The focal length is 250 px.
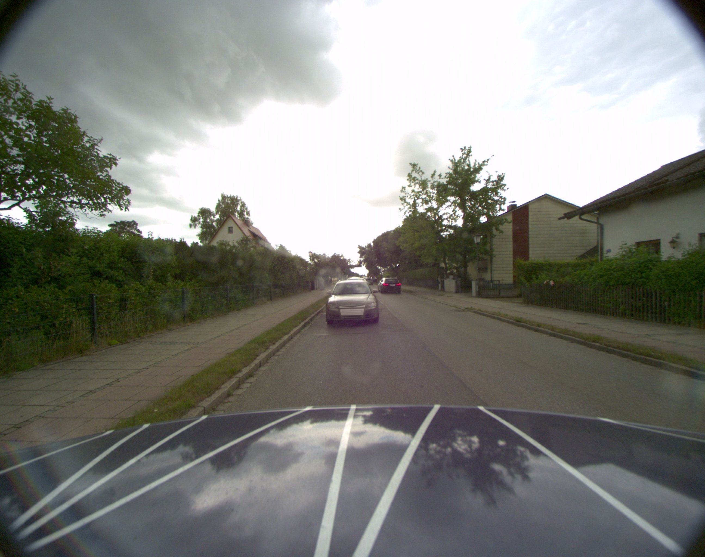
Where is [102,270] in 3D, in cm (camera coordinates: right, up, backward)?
(-658, 28, -647)

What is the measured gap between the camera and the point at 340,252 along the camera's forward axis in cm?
6495

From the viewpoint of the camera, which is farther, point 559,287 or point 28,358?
point 559,287

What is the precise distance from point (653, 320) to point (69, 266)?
14.6 metres

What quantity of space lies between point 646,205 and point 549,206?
44.7ft

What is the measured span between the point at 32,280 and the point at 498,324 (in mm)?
11852

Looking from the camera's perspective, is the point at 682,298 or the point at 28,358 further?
the point at 682,298

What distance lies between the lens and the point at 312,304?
12974mm

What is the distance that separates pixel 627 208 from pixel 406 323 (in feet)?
40.0

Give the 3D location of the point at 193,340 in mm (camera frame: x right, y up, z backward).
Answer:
(-4056, -1501, -6257)

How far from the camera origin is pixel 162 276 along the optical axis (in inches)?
330

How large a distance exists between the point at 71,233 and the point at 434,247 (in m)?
20.4

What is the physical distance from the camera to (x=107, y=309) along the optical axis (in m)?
5.51

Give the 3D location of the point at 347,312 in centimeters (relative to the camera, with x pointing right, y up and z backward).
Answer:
(-18, -94, -742)

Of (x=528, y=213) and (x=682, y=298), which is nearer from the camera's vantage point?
(x=682, y=298)

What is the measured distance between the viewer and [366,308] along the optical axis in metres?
7.50

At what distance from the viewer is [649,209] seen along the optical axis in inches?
415

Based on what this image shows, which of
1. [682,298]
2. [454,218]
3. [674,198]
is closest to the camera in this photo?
[682,298]

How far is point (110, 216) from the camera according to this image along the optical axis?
4.37 metres

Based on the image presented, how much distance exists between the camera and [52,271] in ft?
17.0

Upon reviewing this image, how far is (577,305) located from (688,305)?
2974 mm

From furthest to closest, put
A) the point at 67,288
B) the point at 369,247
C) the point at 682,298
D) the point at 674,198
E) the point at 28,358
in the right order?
the point at 369,247
the point at 674,198
the point at 682,298
the point at 67,288
the point at 28,358

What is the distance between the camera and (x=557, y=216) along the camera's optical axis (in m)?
22.6
